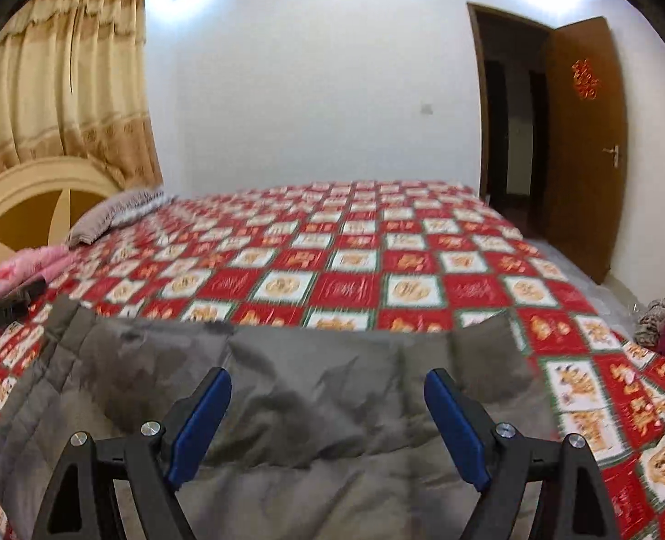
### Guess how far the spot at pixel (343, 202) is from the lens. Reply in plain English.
About 932 mm.

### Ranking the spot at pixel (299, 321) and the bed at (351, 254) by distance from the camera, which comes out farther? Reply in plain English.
My answer is the bed at (351, 254).

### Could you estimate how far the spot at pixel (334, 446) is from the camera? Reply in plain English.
Roughly 175 mm.

